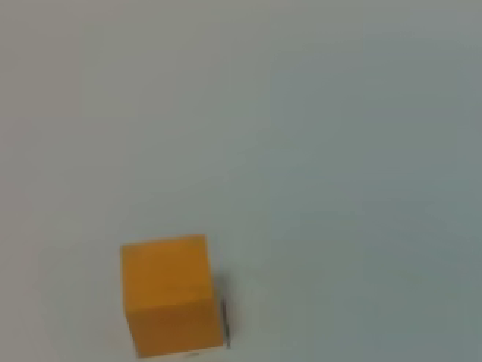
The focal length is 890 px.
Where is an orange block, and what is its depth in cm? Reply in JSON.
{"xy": [169, 304], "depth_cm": 41.0}
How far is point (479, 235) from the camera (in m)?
0.50
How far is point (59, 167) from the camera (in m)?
0.52
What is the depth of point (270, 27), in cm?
61.7
